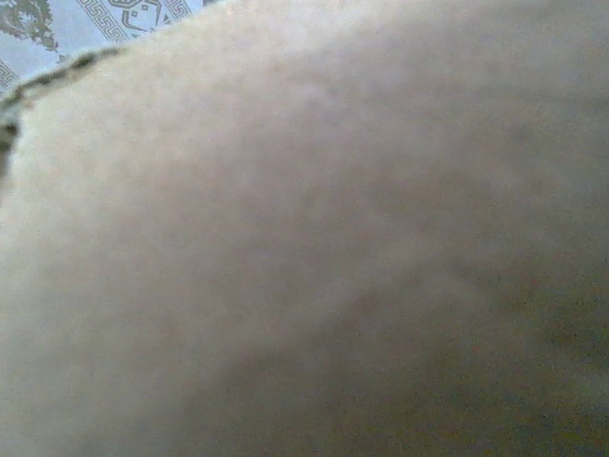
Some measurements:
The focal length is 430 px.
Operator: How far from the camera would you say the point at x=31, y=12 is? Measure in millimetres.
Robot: 296 millimetres.
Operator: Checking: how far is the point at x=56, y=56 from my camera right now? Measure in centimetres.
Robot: 32.2 centimetres.
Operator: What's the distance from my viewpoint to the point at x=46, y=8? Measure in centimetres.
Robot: 29.7 centimetres.
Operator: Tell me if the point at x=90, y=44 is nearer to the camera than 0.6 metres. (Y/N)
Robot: Y.
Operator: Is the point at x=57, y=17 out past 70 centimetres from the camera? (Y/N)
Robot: N.
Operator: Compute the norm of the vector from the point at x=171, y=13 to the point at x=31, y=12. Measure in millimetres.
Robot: 98 millimetres.
